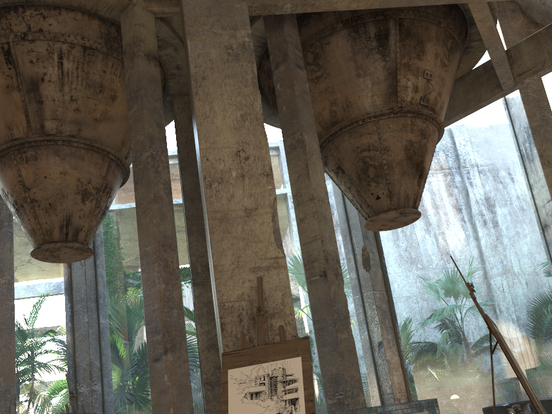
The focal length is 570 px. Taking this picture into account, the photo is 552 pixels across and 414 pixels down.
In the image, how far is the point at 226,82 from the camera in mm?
5435

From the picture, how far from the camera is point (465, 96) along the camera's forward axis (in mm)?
10057

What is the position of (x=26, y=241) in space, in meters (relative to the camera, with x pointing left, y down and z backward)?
(19.64, 2.69, -43.99)

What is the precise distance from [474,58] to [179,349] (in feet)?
22.8

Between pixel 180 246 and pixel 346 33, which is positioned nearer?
pixel 346 33

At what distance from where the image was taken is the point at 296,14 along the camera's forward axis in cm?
815

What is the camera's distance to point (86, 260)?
1019 centimetres

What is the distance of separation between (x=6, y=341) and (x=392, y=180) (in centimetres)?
631

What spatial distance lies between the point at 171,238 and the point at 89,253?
2034 mm

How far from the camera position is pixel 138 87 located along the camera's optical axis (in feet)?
23.1

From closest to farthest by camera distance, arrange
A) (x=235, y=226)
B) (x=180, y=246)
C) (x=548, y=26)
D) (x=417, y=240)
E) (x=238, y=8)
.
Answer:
(x=235, y=226), (x=238, y=8), (x=548, y=26), (x=180, y=246), (x=417, y=240)

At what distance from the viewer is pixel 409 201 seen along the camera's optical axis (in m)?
8.16

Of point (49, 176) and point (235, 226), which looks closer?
point (235, 226)

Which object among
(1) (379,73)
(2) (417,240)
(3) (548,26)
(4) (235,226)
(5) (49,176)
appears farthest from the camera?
(2) (417,240)

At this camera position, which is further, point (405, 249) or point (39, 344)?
point (405, 249)

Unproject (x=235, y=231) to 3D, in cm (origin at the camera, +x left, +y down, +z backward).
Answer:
(35, 21, -486)

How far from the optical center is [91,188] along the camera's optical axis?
7642 mm

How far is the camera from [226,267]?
472 cm

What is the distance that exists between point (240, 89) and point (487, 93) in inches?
230

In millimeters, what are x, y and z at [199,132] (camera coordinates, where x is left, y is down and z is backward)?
(690, -662, -5198)

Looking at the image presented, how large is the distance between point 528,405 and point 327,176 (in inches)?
1699

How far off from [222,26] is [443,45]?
3.94m

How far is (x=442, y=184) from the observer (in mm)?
53828
